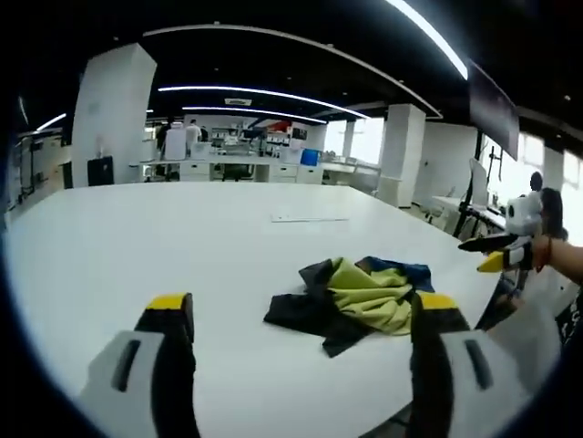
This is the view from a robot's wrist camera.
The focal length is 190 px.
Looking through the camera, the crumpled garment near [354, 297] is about 0.27 metres away.
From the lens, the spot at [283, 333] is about 0.23 metres away.
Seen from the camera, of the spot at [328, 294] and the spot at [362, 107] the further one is the spot at [362, 107].
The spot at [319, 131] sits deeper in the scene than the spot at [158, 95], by 2.58 metres.
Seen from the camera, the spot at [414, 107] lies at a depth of 3.62 metres.
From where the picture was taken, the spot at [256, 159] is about 2.83 metres away.
